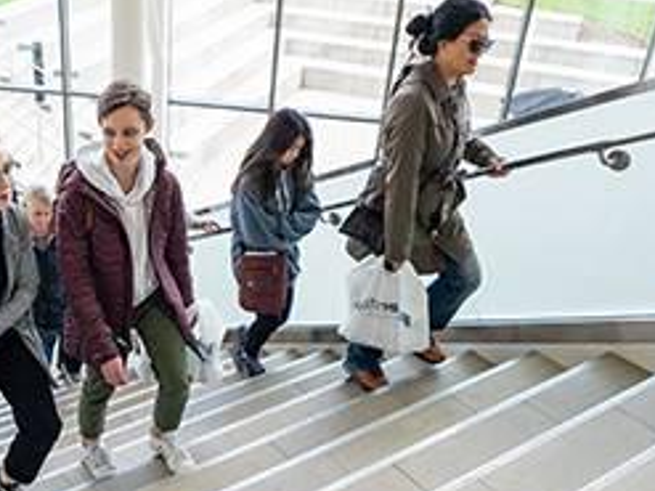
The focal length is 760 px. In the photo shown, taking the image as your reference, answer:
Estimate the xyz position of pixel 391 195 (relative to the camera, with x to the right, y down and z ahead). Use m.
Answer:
(0.19, -0.17, 2.61)

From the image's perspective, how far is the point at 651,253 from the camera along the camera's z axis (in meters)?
3.12

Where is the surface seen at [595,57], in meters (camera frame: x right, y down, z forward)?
(2.74, -2.04, 8.97)

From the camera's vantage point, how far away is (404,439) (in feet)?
8.92

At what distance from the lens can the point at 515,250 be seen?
371 centimetres

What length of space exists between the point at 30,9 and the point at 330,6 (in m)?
3.87

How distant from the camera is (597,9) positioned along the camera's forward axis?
866 centimetres

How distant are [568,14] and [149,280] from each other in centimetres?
741

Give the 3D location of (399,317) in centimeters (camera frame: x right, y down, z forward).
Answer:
(23, 25, 286)

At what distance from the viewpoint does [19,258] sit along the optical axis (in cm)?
214

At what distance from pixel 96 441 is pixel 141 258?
748 millimetres

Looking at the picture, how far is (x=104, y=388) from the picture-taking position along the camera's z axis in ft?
7.91

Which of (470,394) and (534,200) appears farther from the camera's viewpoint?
(534,200)

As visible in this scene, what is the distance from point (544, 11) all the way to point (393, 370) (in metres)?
6.39

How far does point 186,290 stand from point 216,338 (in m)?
0.56

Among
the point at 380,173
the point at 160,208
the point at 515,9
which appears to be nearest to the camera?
the point at 160,208

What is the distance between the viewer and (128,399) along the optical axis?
3.67 metres

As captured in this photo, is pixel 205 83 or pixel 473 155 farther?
pixel 205 83

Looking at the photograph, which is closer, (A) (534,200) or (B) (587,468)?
(B) (587,468)

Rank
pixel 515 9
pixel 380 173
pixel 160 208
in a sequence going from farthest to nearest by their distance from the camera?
pixel 515 9, pixel 380 173, pixel 160 208

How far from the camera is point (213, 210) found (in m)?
4.36

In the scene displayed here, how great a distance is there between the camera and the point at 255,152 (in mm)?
2888

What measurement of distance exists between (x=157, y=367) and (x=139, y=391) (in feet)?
4.77
